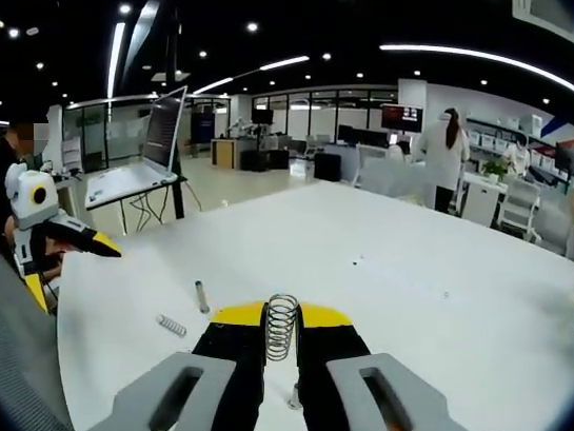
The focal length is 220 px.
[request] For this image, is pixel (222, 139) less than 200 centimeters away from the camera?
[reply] No
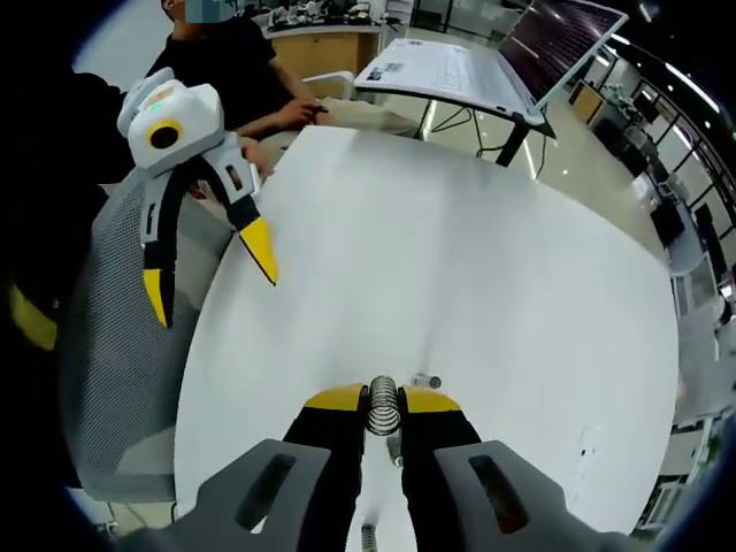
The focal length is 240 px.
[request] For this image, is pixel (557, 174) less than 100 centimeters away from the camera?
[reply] No
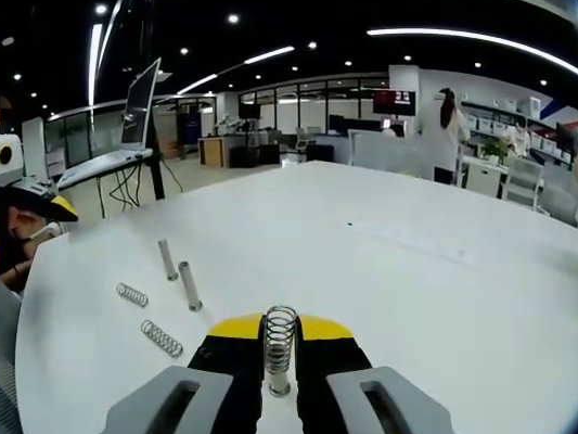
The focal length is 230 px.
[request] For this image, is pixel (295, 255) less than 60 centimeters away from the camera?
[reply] Yes
